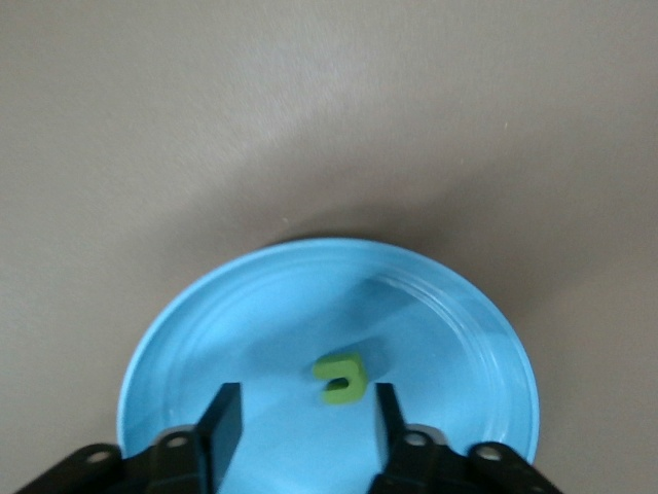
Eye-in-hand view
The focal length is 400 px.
To aim at the blue plate at (x=295, y=303), must I shift up or down in what my camera sees?
A: down
B: up
B
If the gripper moves 0.46 inches in the direction it points, is it still short of the blue plate at (x=295, y=303), or not?
A: No
B: Yes
B
